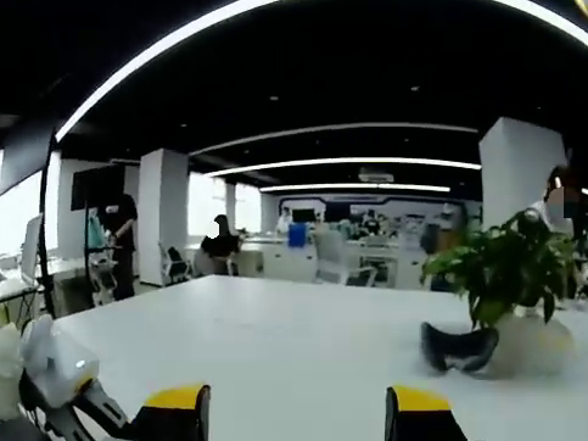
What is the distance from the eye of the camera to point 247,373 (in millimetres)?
401

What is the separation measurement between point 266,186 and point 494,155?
13.053ft

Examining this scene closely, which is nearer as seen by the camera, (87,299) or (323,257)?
(87,299)

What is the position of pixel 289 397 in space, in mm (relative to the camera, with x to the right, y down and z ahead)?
(-8, 272, 329)

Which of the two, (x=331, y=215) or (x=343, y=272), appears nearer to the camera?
(x=343, y=272)

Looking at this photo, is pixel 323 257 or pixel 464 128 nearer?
pixel 323 257

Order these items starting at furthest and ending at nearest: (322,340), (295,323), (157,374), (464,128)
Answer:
(464,128) → (295,323) → (322,340) → (157,374)

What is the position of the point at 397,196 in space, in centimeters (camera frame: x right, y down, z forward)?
(195.1, -50.3, 460.8)

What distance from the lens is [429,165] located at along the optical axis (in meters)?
4.33

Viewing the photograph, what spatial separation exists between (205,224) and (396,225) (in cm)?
353.3

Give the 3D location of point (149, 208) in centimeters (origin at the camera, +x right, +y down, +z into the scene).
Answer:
(-242.5, -28.4, 384.9)

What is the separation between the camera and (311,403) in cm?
31.2

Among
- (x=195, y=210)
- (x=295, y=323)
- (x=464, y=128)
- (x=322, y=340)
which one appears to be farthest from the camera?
(x=195, y=210)

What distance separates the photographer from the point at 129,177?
421.3 cm

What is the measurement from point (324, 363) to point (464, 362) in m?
0.29

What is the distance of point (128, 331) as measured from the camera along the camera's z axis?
1.758 feet

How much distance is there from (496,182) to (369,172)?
8.412 ft

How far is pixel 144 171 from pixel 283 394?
4647 millimetres

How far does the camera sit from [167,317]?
26.69 inches

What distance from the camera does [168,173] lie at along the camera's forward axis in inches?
157.09

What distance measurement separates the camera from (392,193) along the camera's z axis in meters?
4.63

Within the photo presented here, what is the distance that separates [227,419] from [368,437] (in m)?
0.20

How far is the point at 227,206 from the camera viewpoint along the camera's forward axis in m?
4.89
